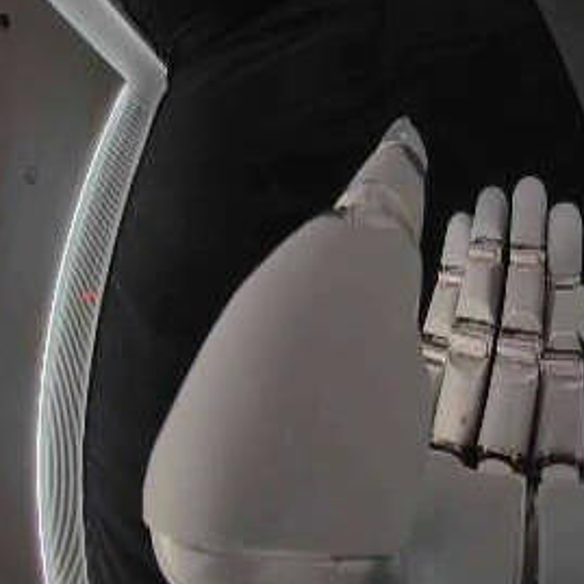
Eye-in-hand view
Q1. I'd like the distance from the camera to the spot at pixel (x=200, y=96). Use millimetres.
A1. Roughly 1257mm

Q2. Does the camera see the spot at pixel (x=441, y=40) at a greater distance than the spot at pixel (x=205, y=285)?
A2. No

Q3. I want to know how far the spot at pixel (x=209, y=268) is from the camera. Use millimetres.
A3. Roughly 926mm

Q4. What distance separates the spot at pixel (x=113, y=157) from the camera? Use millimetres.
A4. Roughly 1361mm

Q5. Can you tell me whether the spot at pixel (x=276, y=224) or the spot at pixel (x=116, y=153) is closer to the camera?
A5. The spot at pixel (x=276, y=224)

